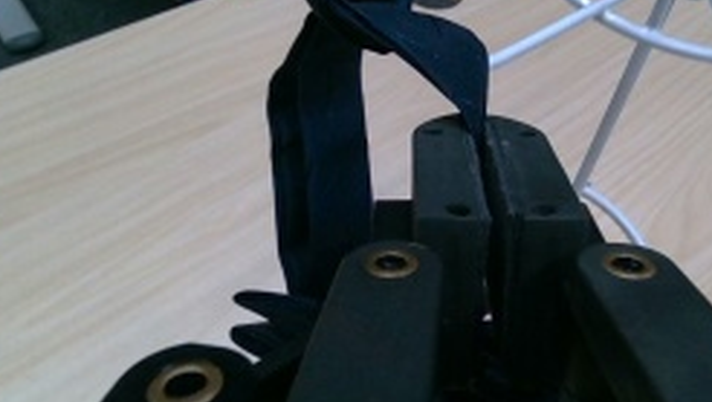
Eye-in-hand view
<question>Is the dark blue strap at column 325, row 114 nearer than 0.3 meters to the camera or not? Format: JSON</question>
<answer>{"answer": true}</answer>
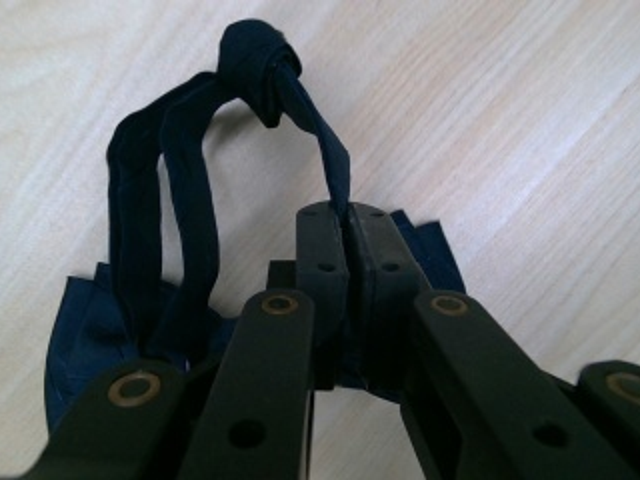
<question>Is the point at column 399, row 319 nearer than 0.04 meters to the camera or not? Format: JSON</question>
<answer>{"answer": false}</answer>
